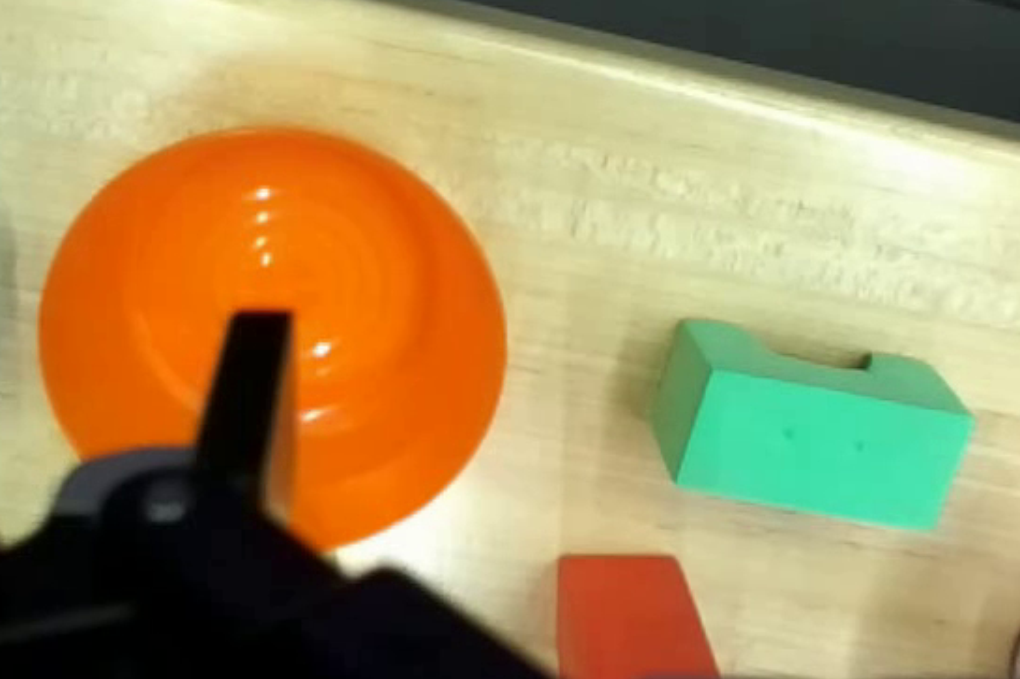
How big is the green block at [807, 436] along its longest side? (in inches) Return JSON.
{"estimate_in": 3}

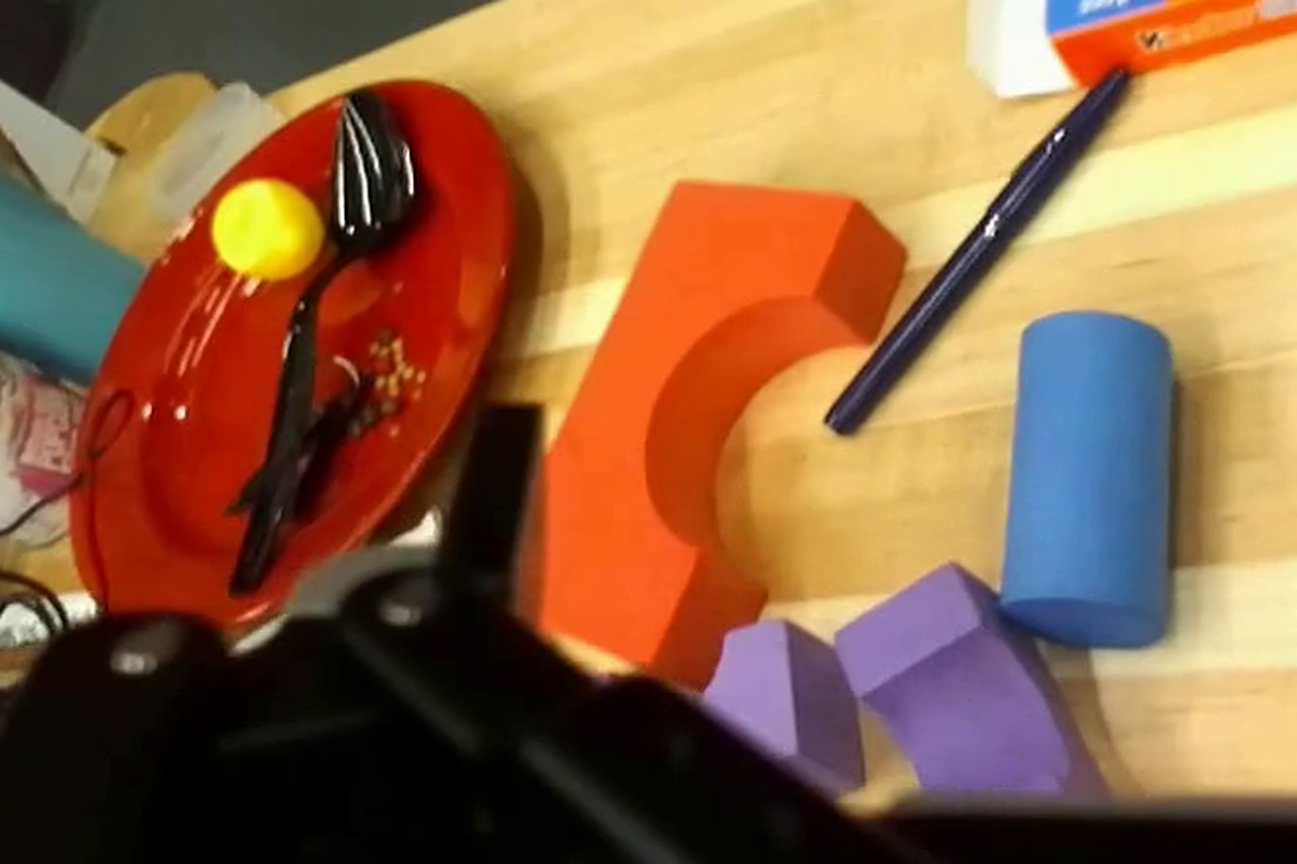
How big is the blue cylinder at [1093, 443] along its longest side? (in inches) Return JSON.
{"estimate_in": 3}

